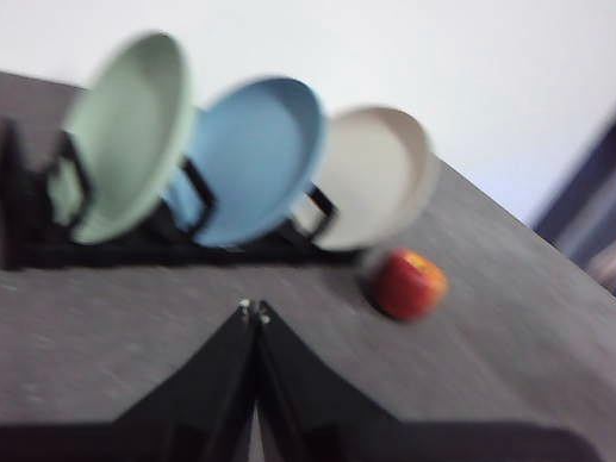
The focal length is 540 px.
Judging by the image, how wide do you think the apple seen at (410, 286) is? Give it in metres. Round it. 0.07 metres.
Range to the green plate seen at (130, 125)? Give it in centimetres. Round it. 49 centimetres.
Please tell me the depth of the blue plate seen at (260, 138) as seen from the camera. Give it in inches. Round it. 21 inches.
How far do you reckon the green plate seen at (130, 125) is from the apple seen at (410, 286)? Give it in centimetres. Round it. 33 centimetres.
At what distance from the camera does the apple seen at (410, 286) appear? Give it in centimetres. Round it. 57 centimetres.
